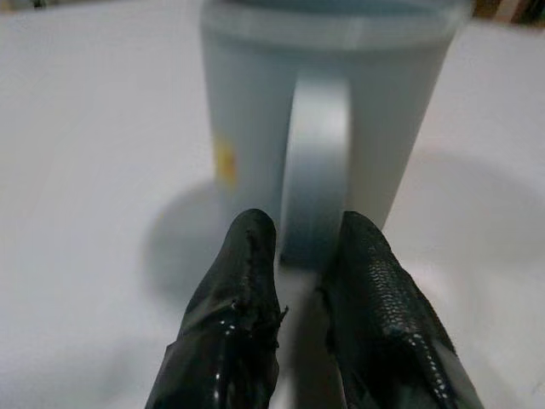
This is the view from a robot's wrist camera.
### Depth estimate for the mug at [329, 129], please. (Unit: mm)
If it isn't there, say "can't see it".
69 mm

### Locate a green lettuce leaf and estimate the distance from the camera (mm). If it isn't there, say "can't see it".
can't see it

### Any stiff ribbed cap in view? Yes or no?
no

